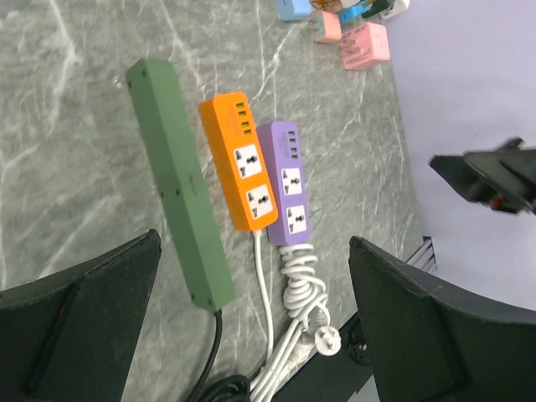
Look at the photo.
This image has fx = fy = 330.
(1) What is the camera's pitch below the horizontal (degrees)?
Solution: 47
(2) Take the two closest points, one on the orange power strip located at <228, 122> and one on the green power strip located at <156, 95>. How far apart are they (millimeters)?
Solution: 47
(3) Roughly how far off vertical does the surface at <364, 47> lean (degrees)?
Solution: 1
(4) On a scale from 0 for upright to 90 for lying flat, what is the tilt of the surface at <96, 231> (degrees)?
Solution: 90
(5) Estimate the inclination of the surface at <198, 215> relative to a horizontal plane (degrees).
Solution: 0
